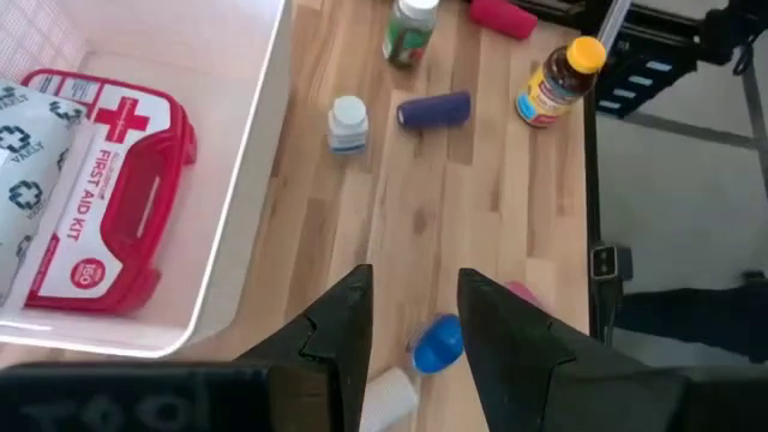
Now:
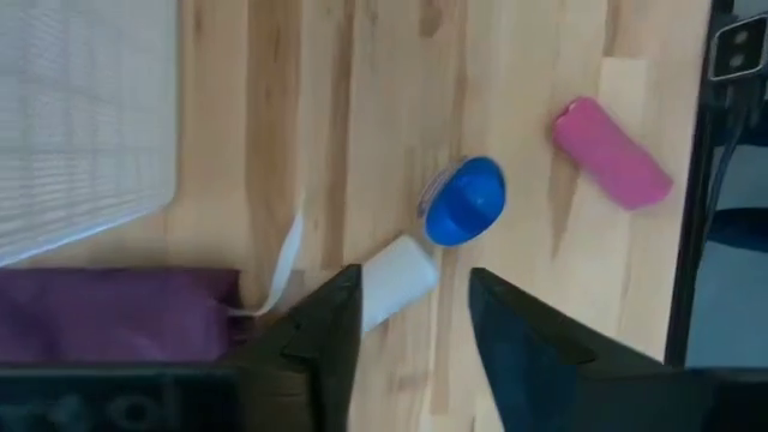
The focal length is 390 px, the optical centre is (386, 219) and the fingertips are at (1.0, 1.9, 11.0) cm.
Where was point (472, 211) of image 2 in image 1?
[446, 347]
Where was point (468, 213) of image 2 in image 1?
[443, 348]
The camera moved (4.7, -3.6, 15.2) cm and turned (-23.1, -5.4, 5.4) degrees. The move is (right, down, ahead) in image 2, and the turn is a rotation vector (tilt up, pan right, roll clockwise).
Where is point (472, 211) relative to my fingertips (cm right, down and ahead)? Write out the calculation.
Match in image 1: (446, 347)
Lens distortion: small
With the camera's turn undone = (446, 347) rotated by (23.1, 5.4, -5.4) degrees = (485, 179)
Parallax in y = 179 − 211 = -32 px
Pixels from centre = 179 − 219 = -40 px
Depth = (focal length × move down − pixels from centre × move ahead) ÷ parallax = (390 × (-3.6) − (-40) × 15.2) ÷ (-32) = (-1404 − (-608)) ÷ (-32) = -796 ÷ (-32) = 24.9 cm
Right of the camera = (x − centre x) × depth ÷ focal length = (472 − 386) × 24.9 ÷ 390 = 5.5 cm
Down from the camera = (y − centre y) × depth ÷ focal length = (211 − 219) × 24.9 ÷ 390 = -0.5 cm
From the fingertips = (right, down, depth) − fingertips = (5.5, -0.5, 24.9) − (1.0, 1.9, 11.0) = (4.5, -2.4, 13.9) cm
Would closing now pinch that exact spot? no
